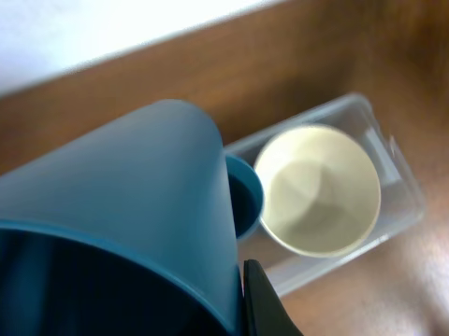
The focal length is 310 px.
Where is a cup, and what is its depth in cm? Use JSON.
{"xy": [314, 167], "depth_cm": 45.8}
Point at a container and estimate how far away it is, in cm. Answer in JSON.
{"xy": [294, 270], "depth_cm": 45.3}
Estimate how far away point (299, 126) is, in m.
0.404
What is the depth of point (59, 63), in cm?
47.4
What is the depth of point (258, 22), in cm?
54.5
